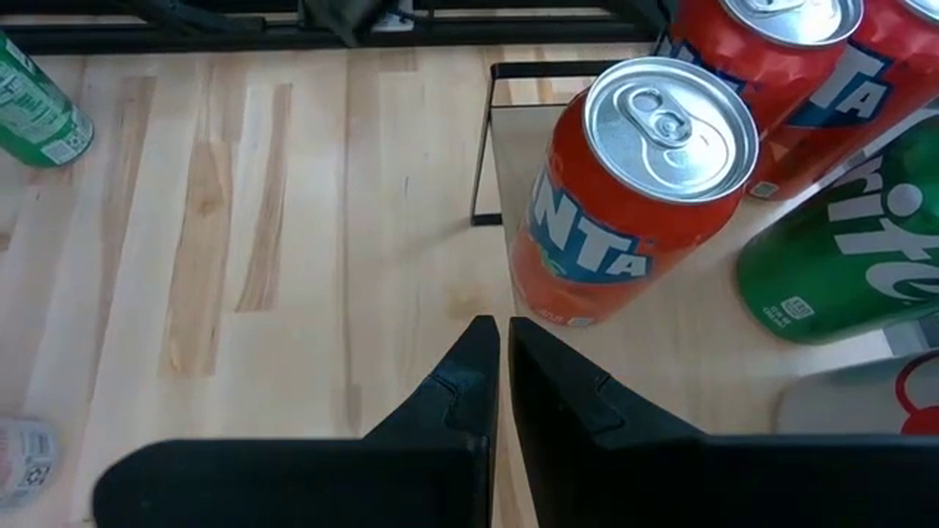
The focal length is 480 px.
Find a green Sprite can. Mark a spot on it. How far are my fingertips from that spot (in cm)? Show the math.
Where the fingertips would meet: at (512, 341), depth ≈ 10.9 cm
Green Sprite can: at (839, 264), depth ≈ 18.9 cm
Ahead = object depth - fingertip depth = 18.9 - 10.9 = 8.0 cm
Right of the fingertips ≈ 13.9 cm
Down from the fingertips ≈ -1.7 cm
Straight-line distance = sqrt(ahead^2 + right^2 + down^2) = sqrt(8.0^2 + 13.9^2 + (-1.7)^2) = 16.1 cm
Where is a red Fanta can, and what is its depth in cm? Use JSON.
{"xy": [637, 192], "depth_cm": 13.6}
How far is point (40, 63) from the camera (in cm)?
46.5
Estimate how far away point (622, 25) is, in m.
0.513
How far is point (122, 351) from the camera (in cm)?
36.5
